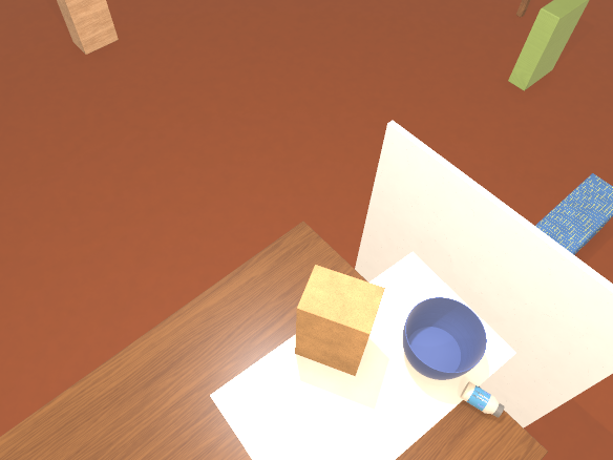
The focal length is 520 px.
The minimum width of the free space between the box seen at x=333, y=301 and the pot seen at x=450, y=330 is 6.9 centimetres.
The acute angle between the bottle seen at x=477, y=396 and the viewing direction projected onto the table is 59°.
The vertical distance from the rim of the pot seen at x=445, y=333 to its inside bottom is 11.3 centimetres.
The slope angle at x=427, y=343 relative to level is 0°.
